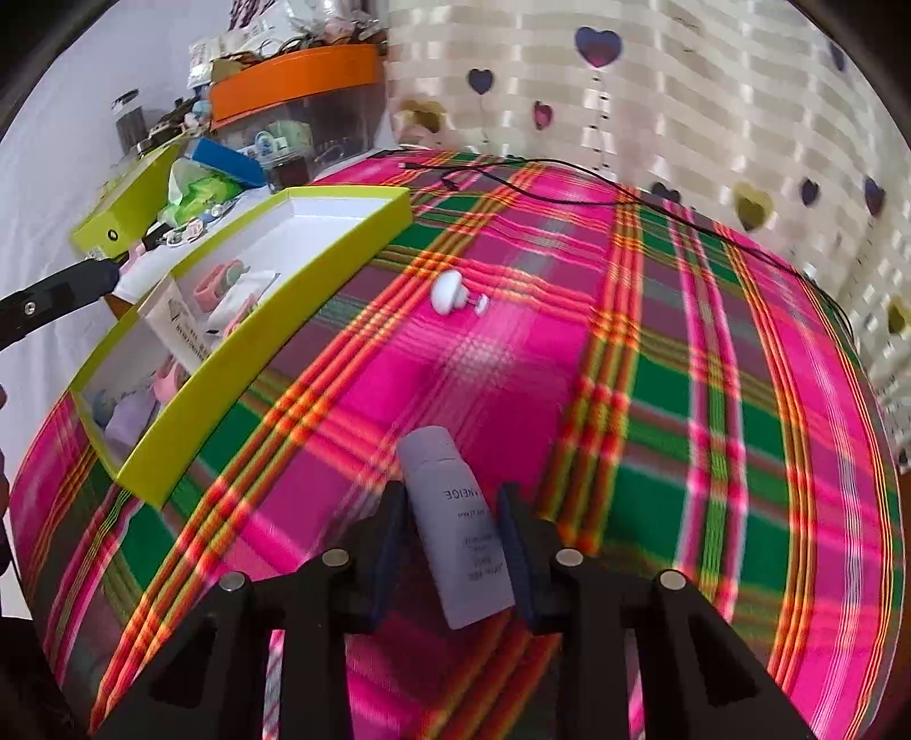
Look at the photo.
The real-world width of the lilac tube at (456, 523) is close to 25 mm.
